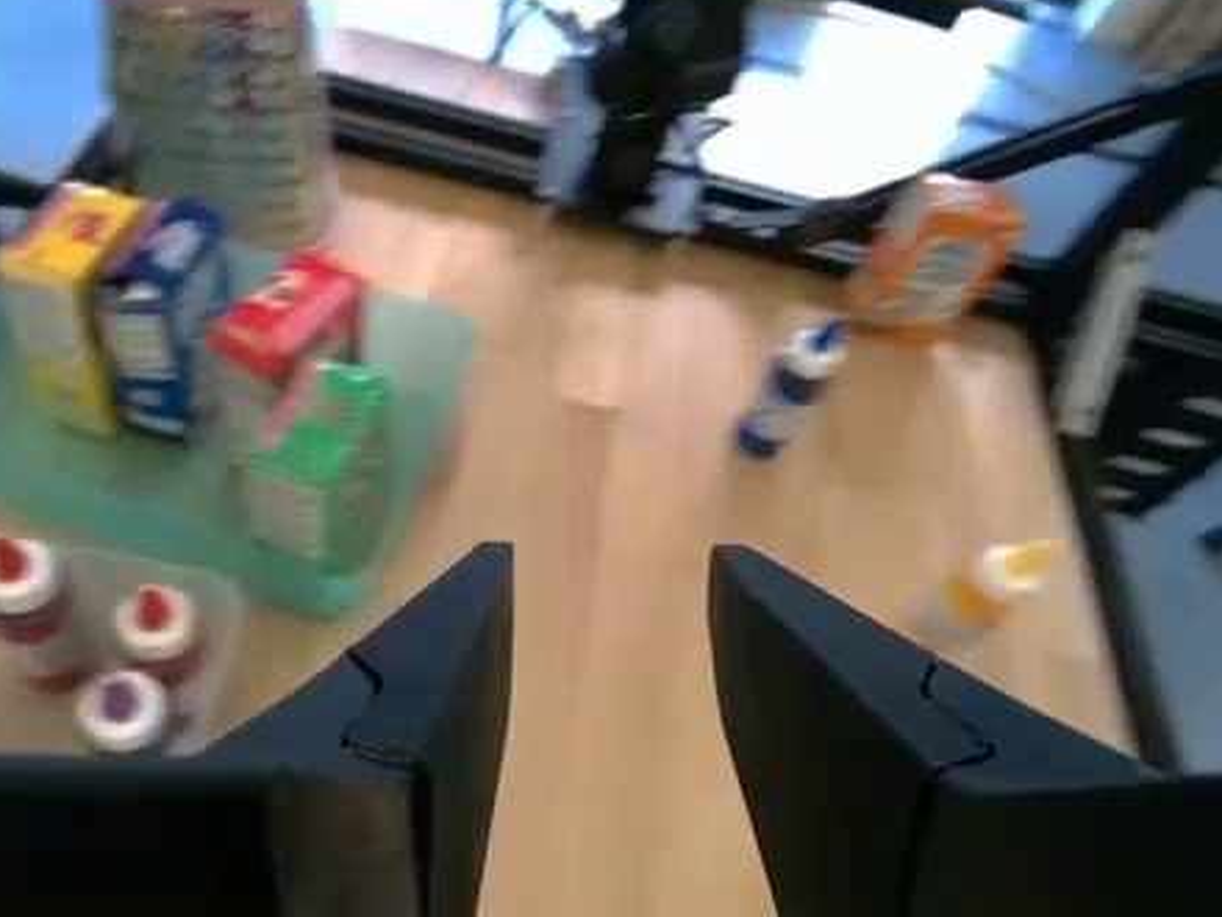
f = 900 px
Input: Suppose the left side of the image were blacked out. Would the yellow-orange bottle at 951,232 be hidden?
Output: No
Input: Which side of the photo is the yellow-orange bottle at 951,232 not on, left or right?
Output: Left
